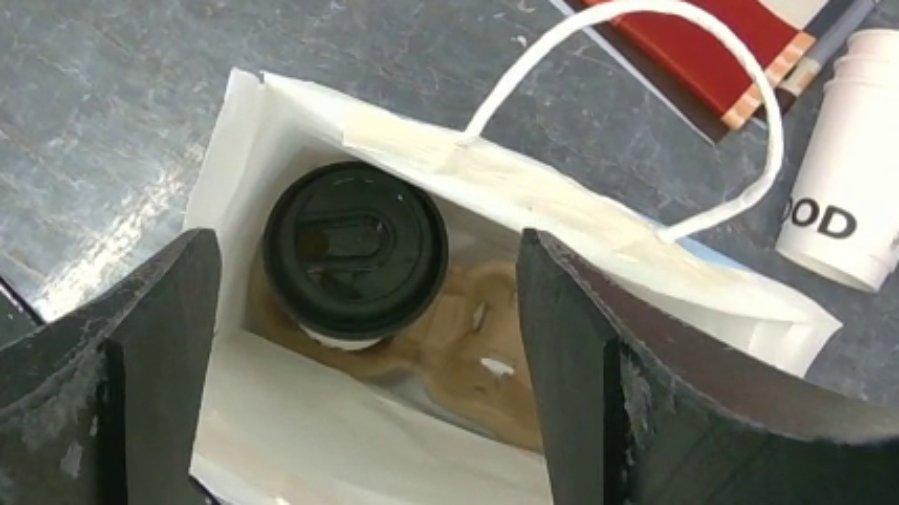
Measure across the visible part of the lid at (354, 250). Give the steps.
Actual size ≈ 8.7 cm
Opposite edges: (265, 250), (447, 250)
Size in the image = 447 − 265 = 182 px
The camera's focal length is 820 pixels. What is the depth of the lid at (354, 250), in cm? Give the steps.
Distance = focal length × actual size / size in the image = 820 × 8.7 / 182 = 39.2 cm
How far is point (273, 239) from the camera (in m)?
0.392
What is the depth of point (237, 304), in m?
0.468
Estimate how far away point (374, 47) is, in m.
0.560
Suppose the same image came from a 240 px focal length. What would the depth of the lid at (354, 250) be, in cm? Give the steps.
Distance = focal length × actual size / size in the image = 240 × 8.7 / 182 = 11.5 cm
